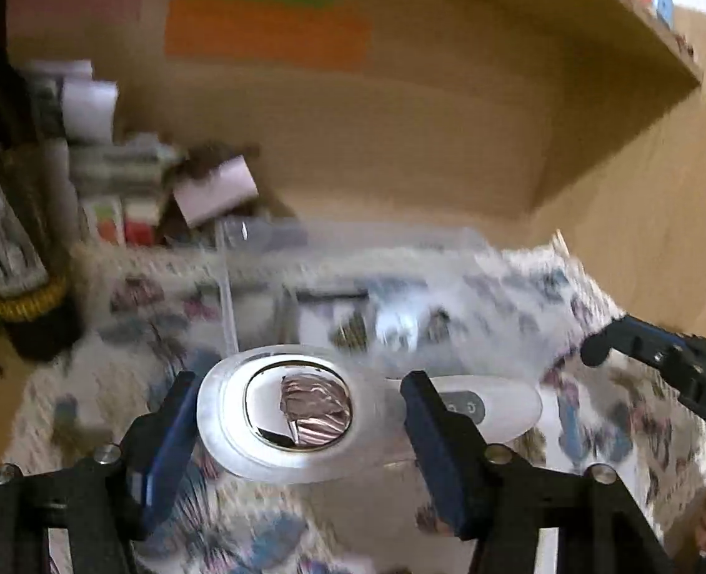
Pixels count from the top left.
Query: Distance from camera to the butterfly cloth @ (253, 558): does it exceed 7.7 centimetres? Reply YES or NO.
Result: YES
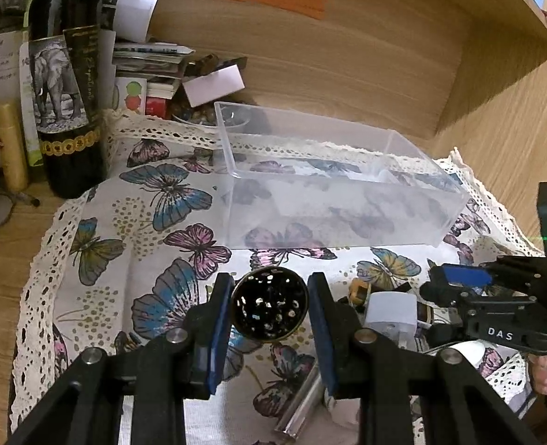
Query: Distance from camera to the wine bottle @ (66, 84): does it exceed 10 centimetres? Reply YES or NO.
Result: YES
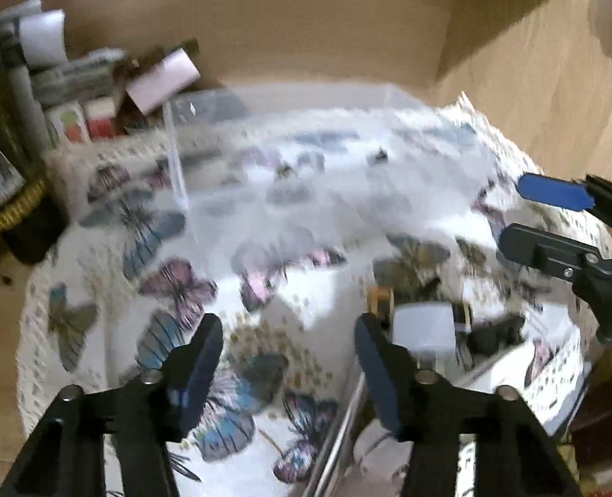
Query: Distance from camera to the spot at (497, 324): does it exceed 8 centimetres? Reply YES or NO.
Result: YES
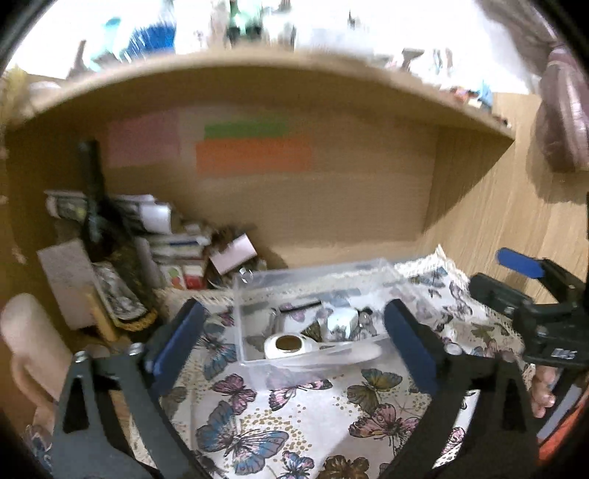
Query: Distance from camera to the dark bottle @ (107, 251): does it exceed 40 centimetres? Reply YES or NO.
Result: NO
